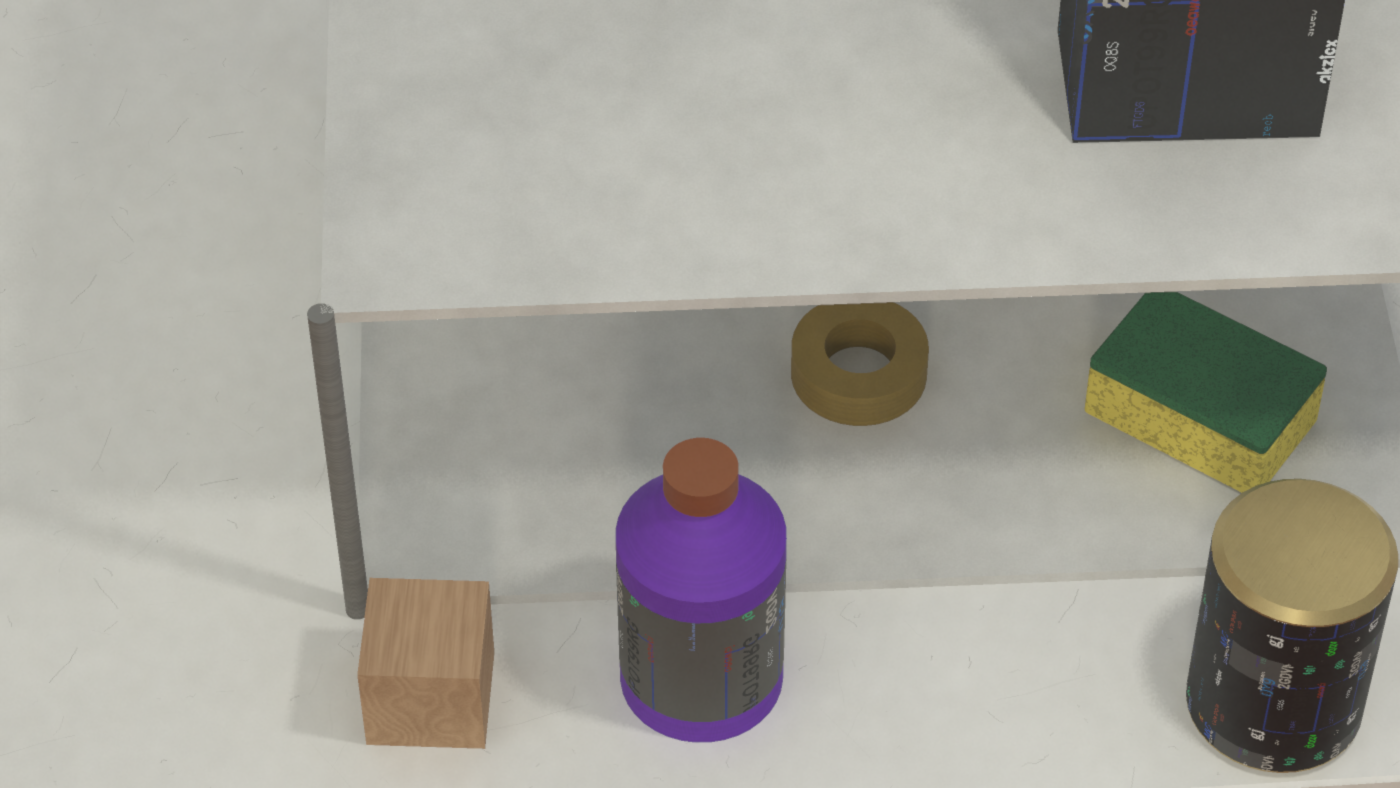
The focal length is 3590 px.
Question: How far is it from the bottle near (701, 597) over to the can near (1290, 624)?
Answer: Approx. 23 cm.

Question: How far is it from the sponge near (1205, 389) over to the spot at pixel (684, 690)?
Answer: Approx. 28 cm.

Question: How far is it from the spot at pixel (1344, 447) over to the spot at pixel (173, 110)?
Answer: Approx. 58 cm.

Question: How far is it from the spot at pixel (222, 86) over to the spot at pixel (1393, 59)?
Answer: Approx. 58 cm.

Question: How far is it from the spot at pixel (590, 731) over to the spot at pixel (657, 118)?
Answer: Approx. 26 cm.

